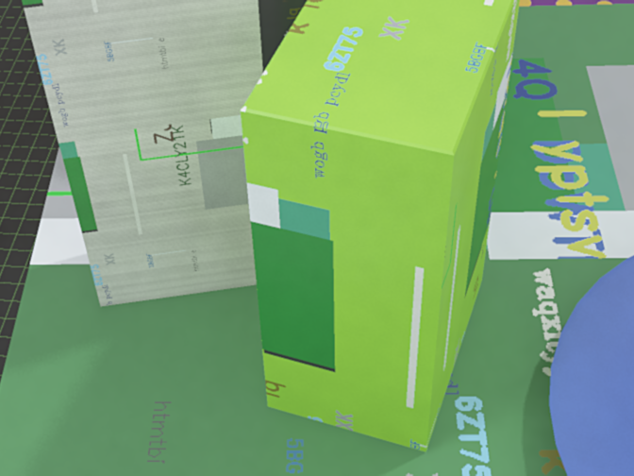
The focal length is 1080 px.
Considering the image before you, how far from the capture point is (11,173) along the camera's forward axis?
5.888 ft

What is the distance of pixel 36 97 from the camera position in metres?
1.931

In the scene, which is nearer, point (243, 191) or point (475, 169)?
point (475, 169)

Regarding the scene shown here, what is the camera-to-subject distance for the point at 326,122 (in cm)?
33.3

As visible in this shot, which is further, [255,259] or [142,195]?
[142,195]

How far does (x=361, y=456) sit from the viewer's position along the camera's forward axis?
0.439m

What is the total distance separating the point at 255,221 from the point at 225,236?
10.4 centimetres

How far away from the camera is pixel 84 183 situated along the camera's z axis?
44.0cm

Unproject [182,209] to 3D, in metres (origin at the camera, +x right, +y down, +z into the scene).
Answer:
(-0.057, -0.012, 0.460)

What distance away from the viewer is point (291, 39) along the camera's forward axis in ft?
1.191

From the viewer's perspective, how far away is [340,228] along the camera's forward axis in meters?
0.362

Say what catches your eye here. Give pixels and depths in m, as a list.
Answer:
- box [375, 203]: 0.348 m

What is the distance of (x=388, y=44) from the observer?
1.179 feet

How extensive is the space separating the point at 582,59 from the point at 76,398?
34.1cm

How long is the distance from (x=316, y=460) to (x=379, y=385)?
0.046 m

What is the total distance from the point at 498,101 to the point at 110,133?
0.150 m

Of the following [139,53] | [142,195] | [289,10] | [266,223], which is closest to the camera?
[266,223]

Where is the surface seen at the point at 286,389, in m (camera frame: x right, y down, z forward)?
(-0.013, 0.062, 0.442)
